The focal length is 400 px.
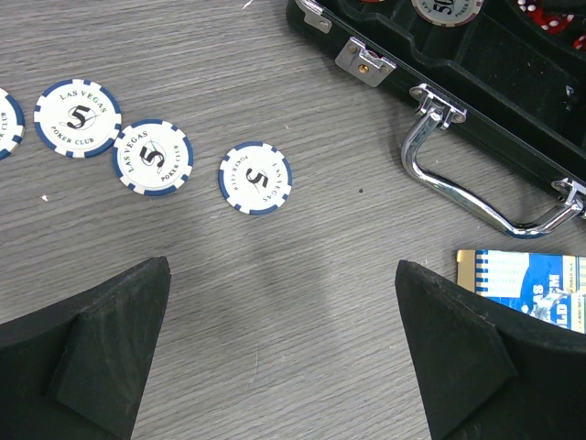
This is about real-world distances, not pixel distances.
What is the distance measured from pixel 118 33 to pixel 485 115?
203 mm

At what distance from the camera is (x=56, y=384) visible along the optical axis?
0.254 ft

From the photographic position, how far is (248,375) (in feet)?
0.677

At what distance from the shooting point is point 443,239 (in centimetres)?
24.3

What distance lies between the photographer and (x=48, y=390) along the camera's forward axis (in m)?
0.075

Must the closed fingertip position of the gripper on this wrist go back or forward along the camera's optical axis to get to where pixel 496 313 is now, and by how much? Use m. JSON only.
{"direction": "back", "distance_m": 0.055}

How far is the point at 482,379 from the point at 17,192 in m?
0.206

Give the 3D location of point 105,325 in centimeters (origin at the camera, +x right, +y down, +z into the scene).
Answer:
(-4.7, 2.7, 9.9)

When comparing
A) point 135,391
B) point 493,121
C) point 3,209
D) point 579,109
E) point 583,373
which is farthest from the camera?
point 579,109

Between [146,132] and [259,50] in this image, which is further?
[259,50]

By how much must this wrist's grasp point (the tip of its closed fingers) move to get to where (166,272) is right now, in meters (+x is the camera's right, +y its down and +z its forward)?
(-0.043, 0.001, 0.000)

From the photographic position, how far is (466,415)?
0.306 feet

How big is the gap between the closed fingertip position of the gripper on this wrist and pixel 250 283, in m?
0.066

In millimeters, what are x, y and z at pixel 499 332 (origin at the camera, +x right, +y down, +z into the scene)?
(43, 23, 82)

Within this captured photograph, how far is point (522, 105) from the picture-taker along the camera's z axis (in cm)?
25.9

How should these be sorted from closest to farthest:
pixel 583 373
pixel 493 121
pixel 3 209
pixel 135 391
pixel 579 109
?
pixel 583 373
pixel 135 391
pixel 3 209
pixel 493 121
pixel 579 109

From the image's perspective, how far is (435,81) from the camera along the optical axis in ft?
0.697

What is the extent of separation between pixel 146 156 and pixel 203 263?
0.062m

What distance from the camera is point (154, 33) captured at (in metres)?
0.211

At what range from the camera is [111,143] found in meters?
0.198

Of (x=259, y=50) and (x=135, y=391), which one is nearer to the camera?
(x=135, y=391)

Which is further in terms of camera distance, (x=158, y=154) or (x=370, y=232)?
(x=370, y=232)

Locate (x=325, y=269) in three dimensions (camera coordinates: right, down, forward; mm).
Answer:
(18, 27, 222)

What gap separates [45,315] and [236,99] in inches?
6.23

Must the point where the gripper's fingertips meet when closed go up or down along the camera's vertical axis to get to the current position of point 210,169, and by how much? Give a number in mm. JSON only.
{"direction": "up", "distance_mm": 46}

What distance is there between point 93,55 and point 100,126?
0.039m

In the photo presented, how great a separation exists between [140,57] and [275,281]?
139mm
